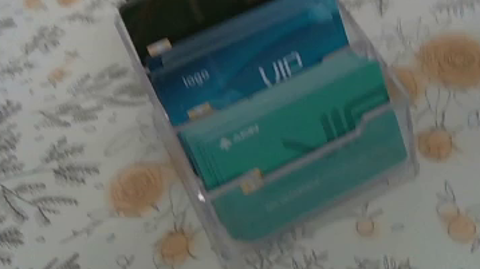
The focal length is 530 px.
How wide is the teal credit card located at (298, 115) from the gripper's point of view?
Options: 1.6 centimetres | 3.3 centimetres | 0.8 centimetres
3.3 centimetres
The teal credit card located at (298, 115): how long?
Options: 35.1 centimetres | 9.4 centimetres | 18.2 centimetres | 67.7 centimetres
9.4 centimetres
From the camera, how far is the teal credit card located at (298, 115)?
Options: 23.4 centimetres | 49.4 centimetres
23.4 centimetres
